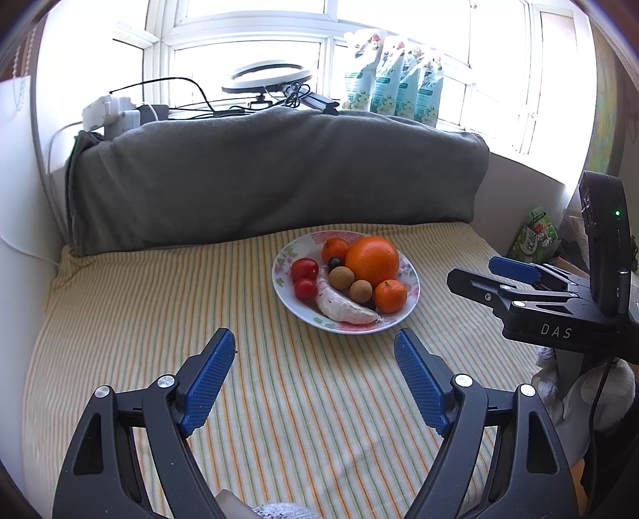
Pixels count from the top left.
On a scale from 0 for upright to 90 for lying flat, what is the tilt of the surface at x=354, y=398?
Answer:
90 deg.
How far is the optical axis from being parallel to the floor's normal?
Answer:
52 deg.
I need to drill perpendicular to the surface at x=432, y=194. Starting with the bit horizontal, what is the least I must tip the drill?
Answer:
6 deg.
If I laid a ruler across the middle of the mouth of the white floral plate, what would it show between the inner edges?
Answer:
6.4 inches.
